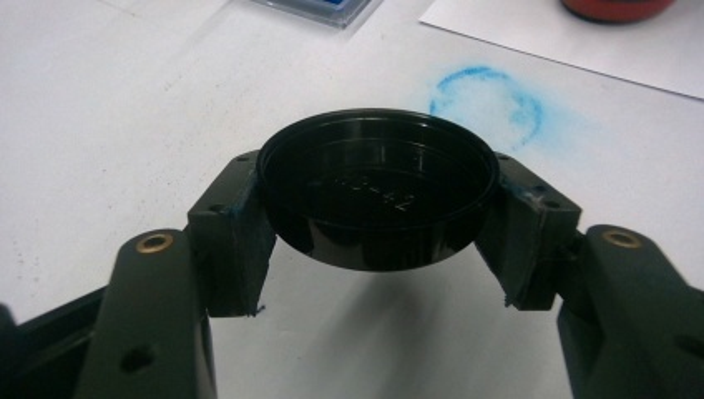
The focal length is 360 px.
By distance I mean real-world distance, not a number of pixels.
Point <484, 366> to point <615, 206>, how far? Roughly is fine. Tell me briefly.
They're about 7 centimetres apart.
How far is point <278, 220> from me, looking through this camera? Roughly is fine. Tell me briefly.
It's roughly 7 centimetres from the lens.
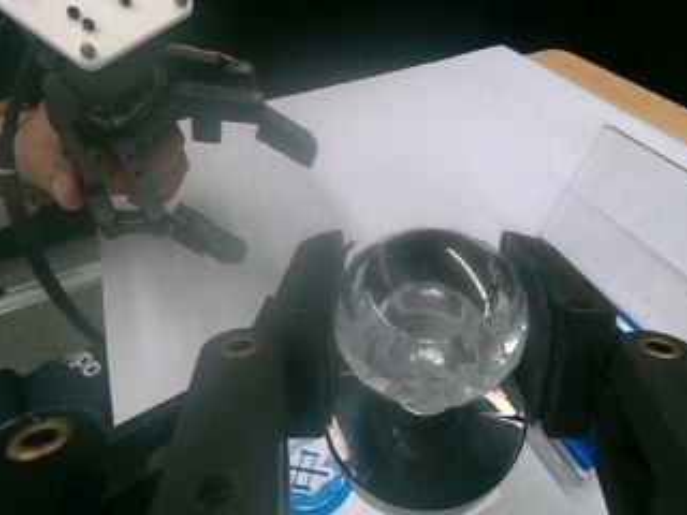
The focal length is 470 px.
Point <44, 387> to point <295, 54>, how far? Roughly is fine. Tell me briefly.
They're about 92 centimetres apart.
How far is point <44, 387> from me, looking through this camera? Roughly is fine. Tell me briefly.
It's roughly 32 centimetres from the lens.
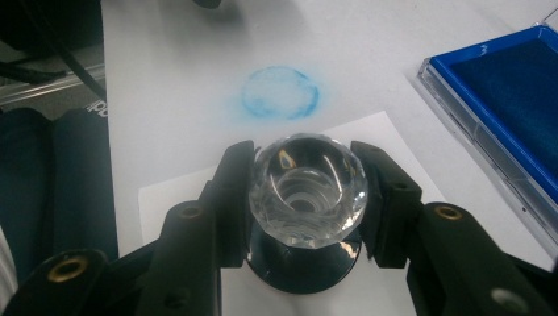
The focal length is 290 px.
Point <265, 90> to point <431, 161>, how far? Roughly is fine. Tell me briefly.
They're about 11 centimetres apart.
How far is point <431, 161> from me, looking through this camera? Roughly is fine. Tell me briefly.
It's roughly 15 centimetres from the lens.
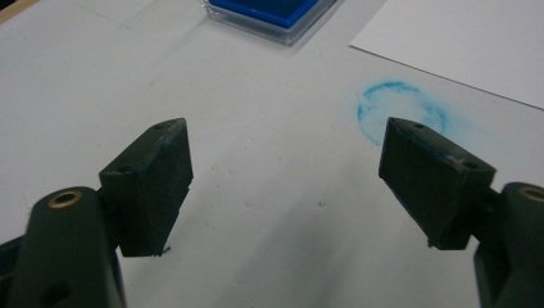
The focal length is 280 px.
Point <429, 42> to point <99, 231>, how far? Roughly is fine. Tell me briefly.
They're about 20 centimetres apart.
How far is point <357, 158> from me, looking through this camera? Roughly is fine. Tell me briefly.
It's roughly 15 centimetres from the lens.
